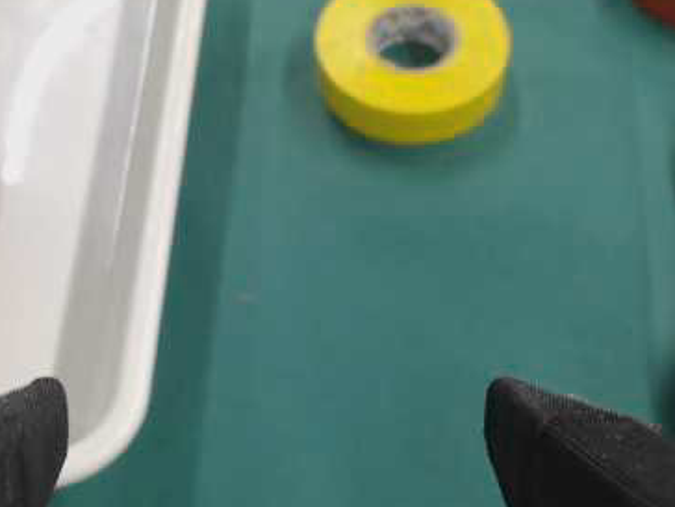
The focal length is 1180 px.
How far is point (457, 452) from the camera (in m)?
0.392
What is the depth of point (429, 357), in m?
0.410
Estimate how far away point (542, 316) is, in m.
0.416
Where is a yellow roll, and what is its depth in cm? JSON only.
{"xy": [434, 15], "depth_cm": 46.6}
